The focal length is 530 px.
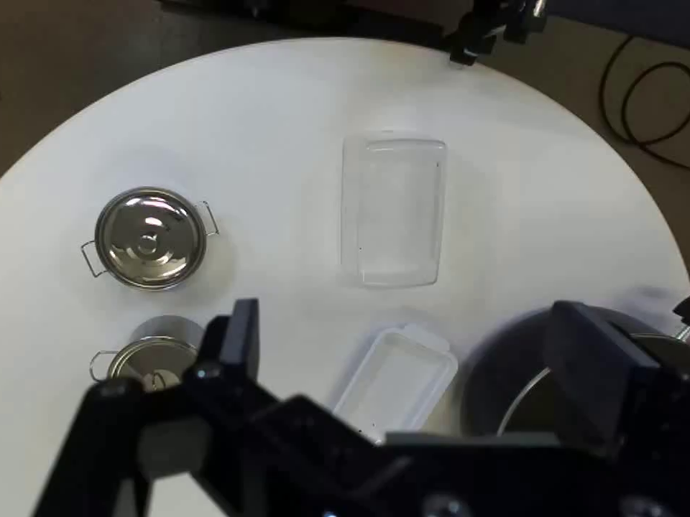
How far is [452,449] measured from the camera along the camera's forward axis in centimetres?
9.8

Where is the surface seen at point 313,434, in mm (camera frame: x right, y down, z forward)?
(-6, 30, 90)

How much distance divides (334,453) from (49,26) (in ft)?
4.477

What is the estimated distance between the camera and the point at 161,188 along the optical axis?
47.3cm

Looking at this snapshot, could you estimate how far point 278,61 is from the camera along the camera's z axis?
49.2cm

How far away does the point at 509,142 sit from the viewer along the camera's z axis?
0.548 meters

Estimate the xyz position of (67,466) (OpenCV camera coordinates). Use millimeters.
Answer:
(-46, 35, 84)

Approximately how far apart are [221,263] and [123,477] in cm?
45.5

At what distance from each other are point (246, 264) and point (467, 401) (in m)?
0.298

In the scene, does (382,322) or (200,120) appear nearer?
(200,120)

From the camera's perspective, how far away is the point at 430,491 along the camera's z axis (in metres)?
0.077

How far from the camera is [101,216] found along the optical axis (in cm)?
46.5

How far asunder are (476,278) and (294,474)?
0.518 m

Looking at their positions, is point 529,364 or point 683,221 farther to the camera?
point 683,221

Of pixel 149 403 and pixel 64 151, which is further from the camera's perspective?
pixel 64 151

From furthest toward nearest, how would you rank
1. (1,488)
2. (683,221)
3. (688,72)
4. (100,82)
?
(683,221) > (688,72) > (100,82) > (1,488)

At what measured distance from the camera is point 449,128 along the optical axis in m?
0.534

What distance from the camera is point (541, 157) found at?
0.557 meters

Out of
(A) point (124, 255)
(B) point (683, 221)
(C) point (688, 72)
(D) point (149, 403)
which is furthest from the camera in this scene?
(B) point (683, 221)

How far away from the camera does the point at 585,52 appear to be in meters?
1.371

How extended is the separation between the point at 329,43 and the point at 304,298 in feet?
0.827

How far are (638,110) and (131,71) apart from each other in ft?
4.183

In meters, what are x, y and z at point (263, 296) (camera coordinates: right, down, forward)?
(-0.086, 0.040, 0.545)
